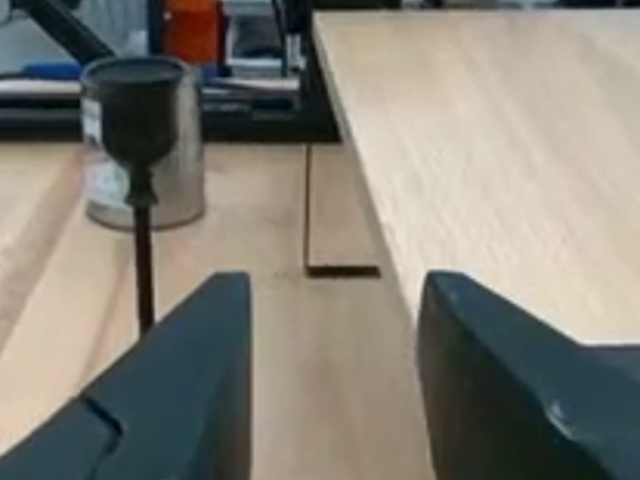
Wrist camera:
Relative to the camera, pixel column 360, row 438 sits at a depth of 17 inches.
Going straight from pixel column 462, row 422 to pixel column 255, row 122 covers 27 inches.
Measured point to point, pixel column 350, row 289 and pixel column 298, row 128 are 10 inches apart.
The distance from the camera to pixel column 255, row 122 exceeds that to pixel column 363, row 339 by 11 inches.
Of the pair pixel column 350, row 289 and pixel column 462, row 422, the one farther out is pixel column 350, row 289.
The estimated depth of pixel column 171, row 301 from the camera is 21 inches.
The distance from the camera to pixel column 298, row 128 is 30 inches.
